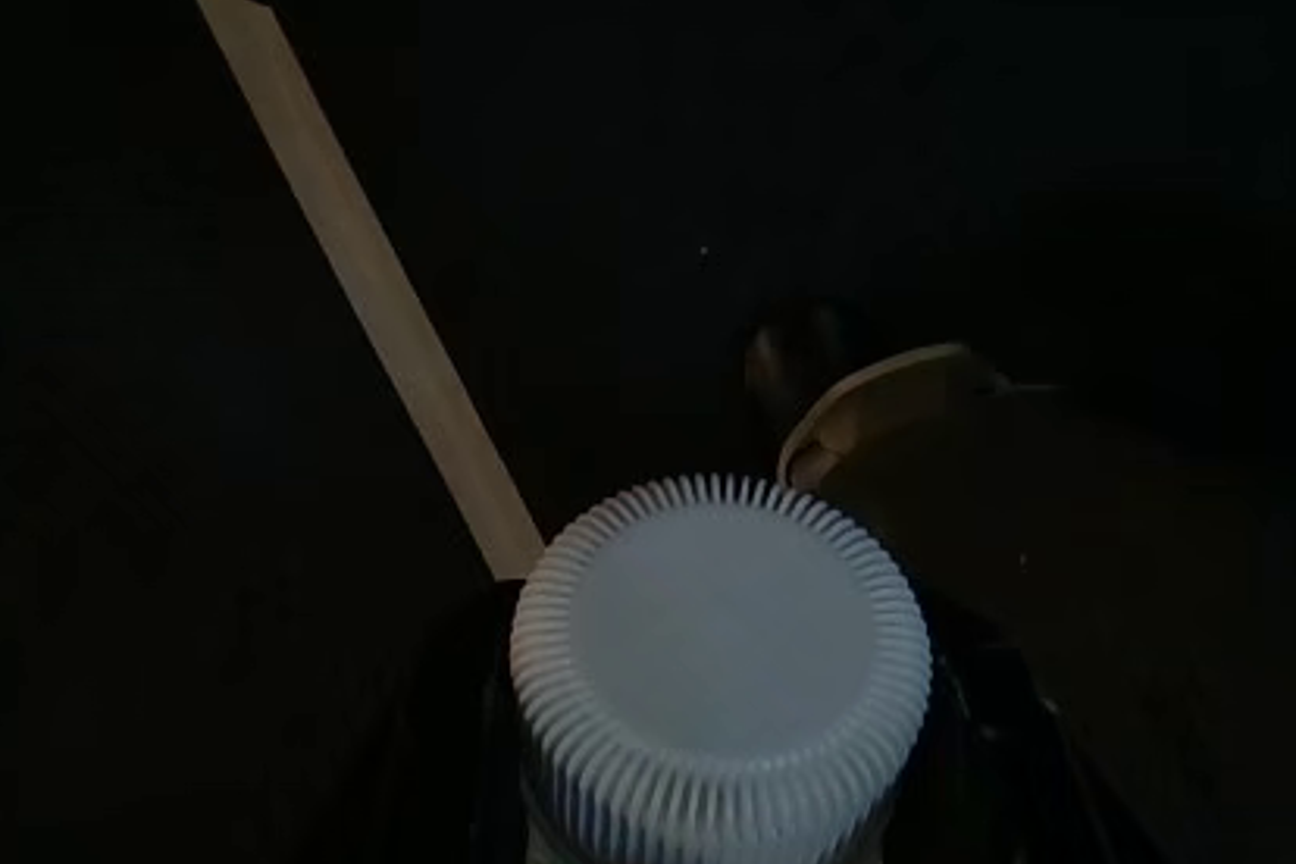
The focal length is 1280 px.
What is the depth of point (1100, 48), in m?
0.540
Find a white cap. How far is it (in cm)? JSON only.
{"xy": [721, 662], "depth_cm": 7.9}
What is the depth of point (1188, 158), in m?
0.546
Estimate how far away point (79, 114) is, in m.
0.572
